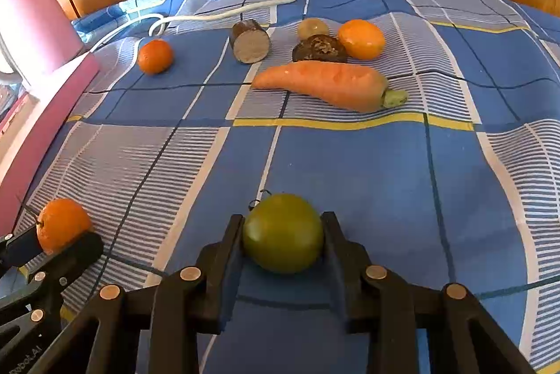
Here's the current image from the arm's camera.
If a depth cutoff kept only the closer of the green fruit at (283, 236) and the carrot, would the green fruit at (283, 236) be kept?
yes
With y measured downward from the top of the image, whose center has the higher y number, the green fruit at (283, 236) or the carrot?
the green fruit
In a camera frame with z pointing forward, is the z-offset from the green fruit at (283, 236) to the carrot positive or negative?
positive
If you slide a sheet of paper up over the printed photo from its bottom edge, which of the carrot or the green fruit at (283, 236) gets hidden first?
the green fruit
